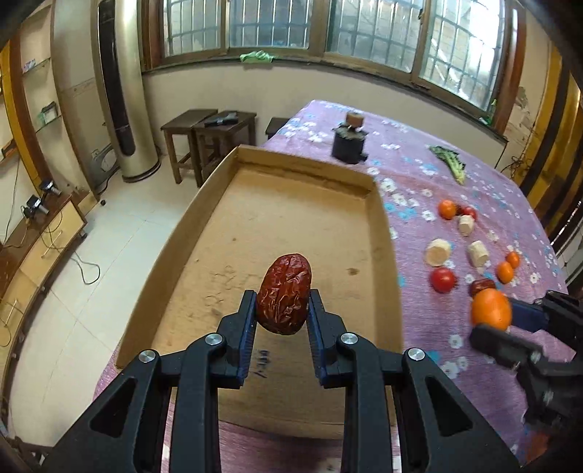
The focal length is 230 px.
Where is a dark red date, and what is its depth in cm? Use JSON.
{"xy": [284, 293], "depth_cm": 10.6}
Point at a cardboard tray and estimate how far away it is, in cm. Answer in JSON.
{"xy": [264, 206], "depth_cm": 27.1}
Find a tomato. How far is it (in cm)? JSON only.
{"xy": [442, 278], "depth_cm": 20.3}
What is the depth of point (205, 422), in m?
0.042
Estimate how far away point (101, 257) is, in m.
1.065
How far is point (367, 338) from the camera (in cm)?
18.0
